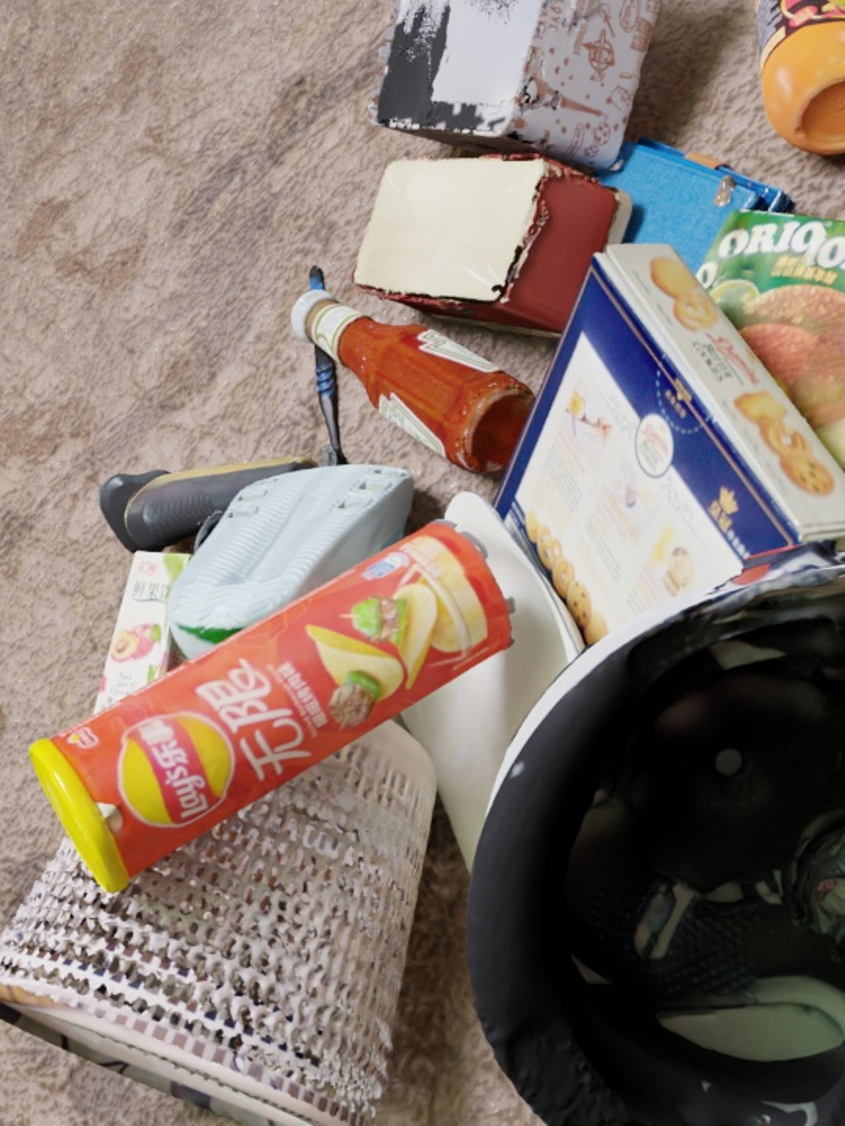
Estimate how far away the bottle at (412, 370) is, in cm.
86.1
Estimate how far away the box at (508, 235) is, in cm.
80.9
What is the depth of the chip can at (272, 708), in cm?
63.1
